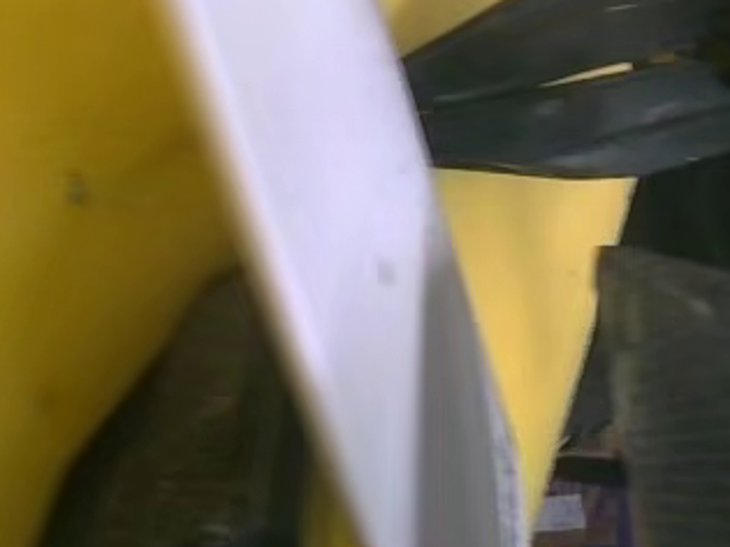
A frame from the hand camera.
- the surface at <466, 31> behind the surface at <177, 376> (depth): 44 mm.
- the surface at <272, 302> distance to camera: 56 mm.
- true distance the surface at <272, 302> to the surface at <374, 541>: 19 mm.
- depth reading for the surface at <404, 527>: 68 mm.
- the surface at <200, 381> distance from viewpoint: 71 mm.
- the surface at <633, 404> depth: 80 mm.
